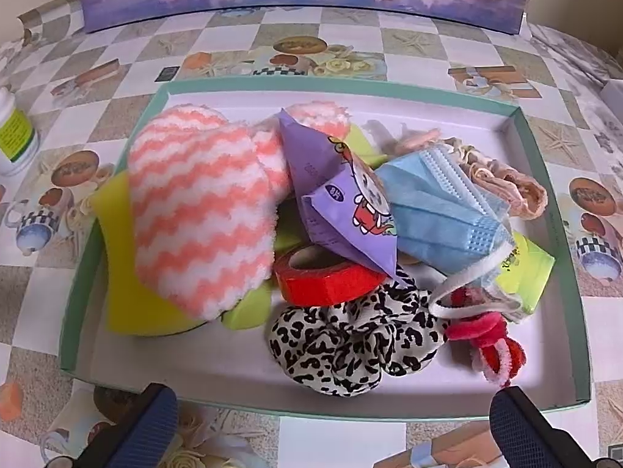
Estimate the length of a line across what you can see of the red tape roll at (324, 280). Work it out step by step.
Real size ≈ 5.3 cm
Opposite edges: (275, 275), (386, 275)
Size in the image = 386 - 275 = 111 px
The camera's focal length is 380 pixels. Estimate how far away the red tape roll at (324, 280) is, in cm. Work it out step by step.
Depth = focal length × real size / size in the image = 380 × 5.3 / 111 = 18.1 cm
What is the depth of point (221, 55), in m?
0.314
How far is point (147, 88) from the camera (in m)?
0.296
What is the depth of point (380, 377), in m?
0.176
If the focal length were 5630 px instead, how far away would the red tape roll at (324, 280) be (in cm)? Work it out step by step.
Depth = focal length × real size / size in the image = 5630 × 5.3 / 111 = 268.8 cm
